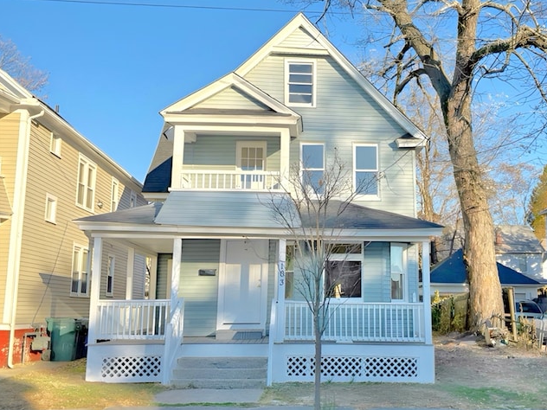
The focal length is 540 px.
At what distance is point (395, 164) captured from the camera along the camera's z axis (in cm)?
1440

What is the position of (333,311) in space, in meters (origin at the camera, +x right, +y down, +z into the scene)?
(1.24, 2.19, 11.03)

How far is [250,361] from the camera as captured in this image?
11.0 metres

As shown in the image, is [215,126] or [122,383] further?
[215,126]

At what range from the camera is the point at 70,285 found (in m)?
16.7

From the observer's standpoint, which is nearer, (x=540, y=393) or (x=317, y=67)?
(x=540, y=393)

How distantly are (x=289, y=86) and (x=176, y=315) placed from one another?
287 inches

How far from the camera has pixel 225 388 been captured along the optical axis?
10012 mm

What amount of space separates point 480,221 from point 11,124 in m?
13.2

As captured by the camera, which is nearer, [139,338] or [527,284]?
[139,338]

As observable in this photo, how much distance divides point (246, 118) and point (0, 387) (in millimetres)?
7468

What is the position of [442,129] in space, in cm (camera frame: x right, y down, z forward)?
(918, -411, 2913)

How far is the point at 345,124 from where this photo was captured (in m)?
14.6

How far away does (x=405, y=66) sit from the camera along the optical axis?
64.1 ft

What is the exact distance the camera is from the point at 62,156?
15.9 meters

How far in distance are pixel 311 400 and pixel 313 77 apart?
9102 millimetres

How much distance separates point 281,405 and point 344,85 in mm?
9291

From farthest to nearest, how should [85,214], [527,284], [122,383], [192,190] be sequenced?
[527,284], [85,214], [192,190], [122,383]

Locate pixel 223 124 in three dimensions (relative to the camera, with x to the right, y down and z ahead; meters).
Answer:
(-1.18, -1.89, 12.70)

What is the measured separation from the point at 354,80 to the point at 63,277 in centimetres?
1027

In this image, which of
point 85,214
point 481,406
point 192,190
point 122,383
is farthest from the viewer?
point 85,214

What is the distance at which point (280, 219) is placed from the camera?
38.0ft

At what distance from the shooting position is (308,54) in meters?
15.0
